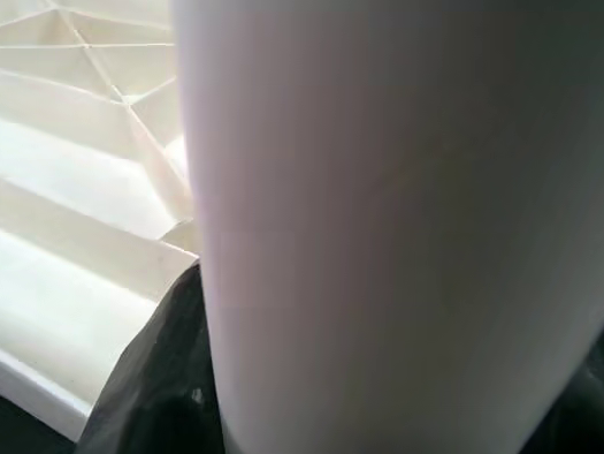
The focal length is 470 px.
### What is the Euclidean distance between the surface at x=216, y=400 and the surface at x=490, y=99 (inches)?
1.9

### What's the camera's distance to the surface at x=507, y=275 (inches)?
2.1

### Determine the distance from the surface at x=163, y=380 to the surface at x=428, y=43. Answer in inches.
1.9

### Could you tell me how far apart the surface at x=507, y=275 and the surface at x=429, y=169 really are (inches)?
0.6

### The surface at x=163, y=380 is how far from the camera (inches)?
2.3

### At what distance from the camera does the surface at x=395, y=214 appear (inches)?
2.0

### Is distance camera to the surface at x=428, y=43 smaller than 1 in? Return a boolean.
False

